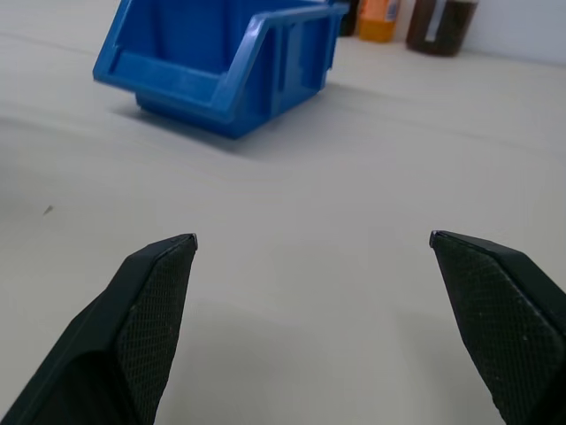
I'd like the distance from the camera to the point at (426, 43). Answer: 52.2 centimetres
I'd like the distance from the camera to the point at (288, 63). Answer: 25.4 centimetres
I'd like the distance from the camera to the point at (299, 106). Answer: 30.1 centimetres
